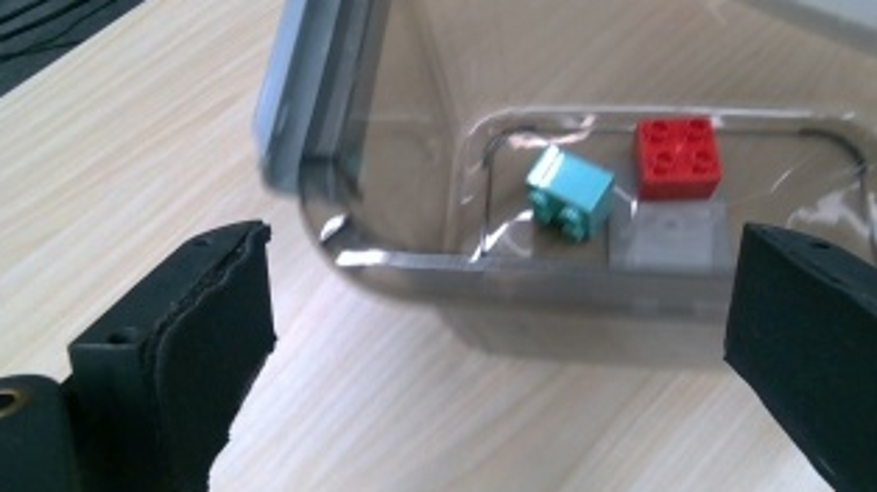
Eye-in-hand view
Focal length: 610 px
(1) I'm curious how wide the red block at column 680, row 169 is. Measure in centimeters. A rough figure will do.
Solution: approximately 3 cm
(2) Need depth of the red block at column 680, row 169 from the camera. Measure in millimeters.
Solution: approximately 261 mm
